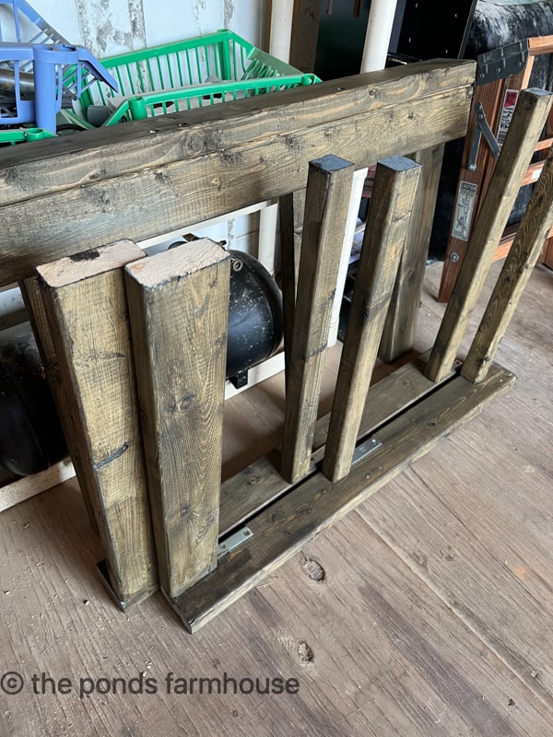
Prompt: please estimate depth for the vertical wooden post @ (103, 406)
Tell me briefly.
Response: Along the camera's viewing axis, the vertical wooden post @ (103, 406) is 0.97 meters out.

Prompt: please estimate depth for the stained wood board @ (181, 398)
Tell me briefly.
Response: Along the camera's viewing axis, the stained wood board @ (181, 398) is 0.99 meters out.

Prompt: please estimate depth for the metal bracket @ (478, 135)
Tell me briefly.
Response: Along the camera's viewing axis, the metal bracket @ (478, 135) is 1.59 meters out.

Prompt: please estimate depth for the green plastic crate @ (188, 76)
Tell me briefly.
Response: Along the camera's viewing axis, the green plastic crate @ (188, 76) is 1.41 meters out.

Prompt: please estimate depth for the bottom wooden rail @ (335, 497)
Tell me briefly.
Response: Along the camera's viewing axis, the bottom wooden rail @ (335, 497) is 1.36 meters out.

